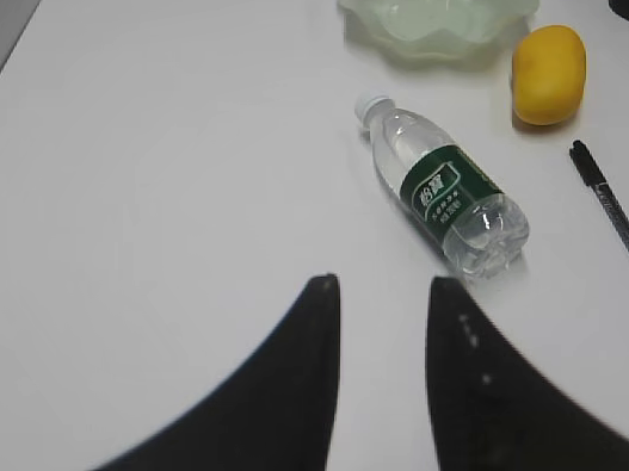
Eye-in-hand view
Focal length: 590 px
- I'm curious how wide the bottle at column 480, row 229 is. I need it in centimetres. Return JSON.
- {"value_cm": 5.6}
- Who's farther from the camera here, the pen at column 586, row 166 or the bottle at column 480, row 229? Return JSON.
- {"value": "pen"}
